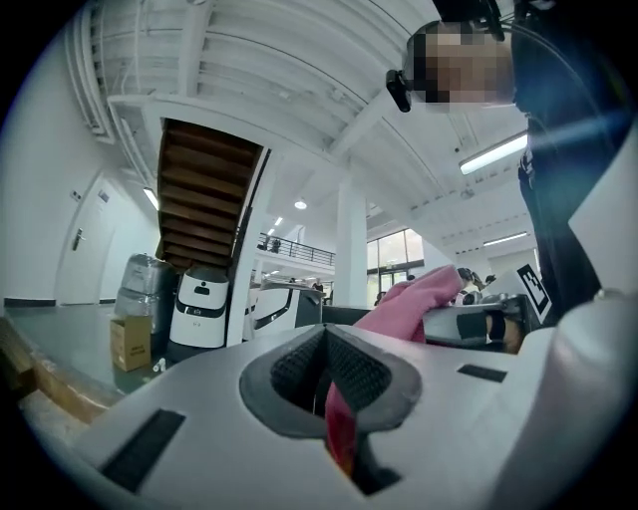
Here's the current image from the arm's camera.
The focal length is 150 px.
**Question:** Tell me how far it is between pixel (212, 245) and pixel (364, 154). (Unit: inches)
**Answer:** About 106.2 in

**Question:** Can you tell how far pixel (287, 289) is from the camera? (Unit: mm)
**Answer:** About 1469 mm

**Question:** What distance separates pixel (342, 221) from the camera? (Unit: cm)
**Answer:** About 161.8 cm

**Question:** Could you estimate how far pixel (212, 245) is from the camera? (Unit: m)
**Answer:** About 2.224 m

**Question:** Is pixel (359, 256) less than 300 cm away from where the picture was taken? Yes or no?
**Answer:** Yes

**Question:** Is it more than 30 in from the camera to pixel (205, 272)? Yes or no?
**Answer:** Yes

